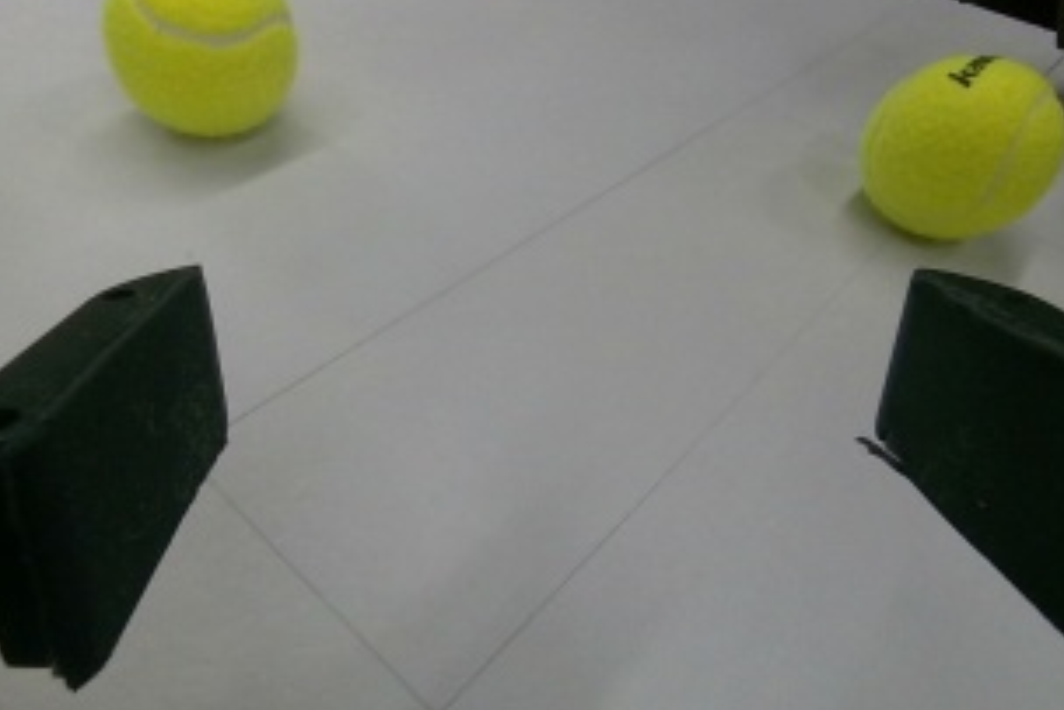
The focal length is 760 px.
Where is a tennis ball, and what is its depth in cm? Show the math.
Pixel: (964, 131)
Edges: (964, 57), (964, 236)
Span in the image = 236 - 57 = 179 px
Real span ≈ 6.3 cm
Distance = focal length * real span / span in the image = 760 * 6.3 / 179 = 26.7 cm
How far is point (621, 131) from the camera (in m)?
0.330
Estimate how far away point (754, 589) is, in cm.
18.2
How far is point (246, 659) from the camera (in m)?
0.154
